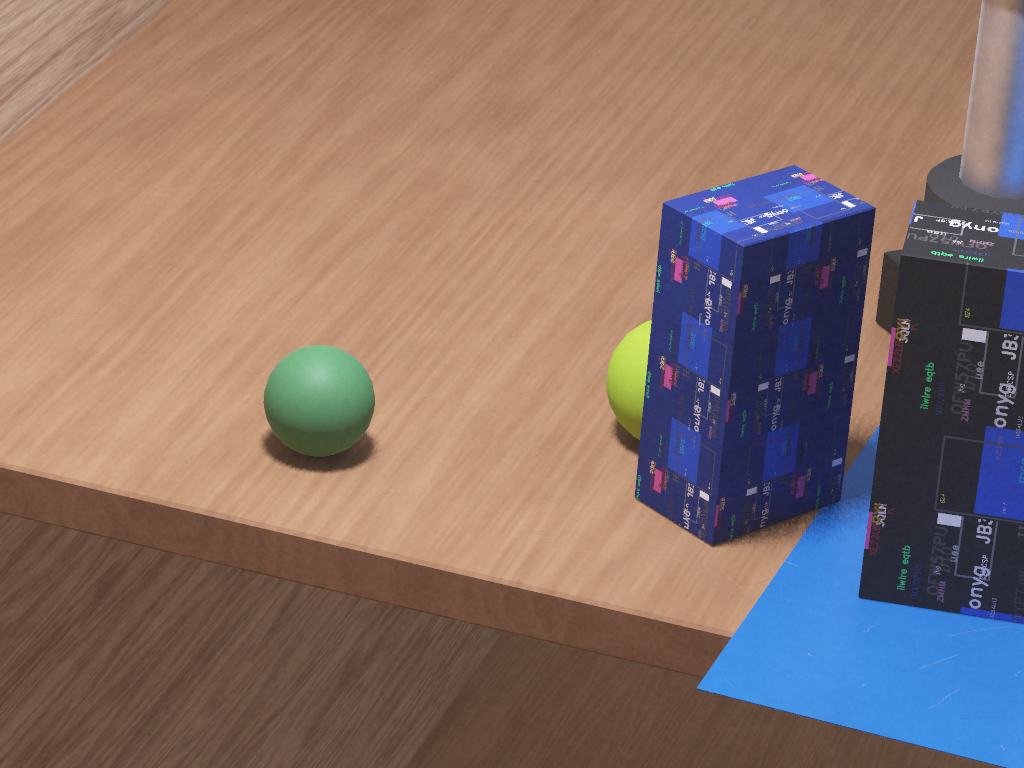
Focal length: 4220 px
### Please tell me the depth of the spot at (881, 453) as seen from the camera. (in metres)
2.06 metres.

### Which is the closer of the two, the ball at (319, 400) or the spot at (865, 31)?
The ball at (319, 400).

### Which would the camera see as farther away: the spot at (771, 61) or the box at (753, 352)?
The spot at (771, 61).

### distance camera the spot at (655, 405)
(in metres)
2.14 metres.

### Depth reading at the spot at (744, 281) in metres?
2.07 metres.

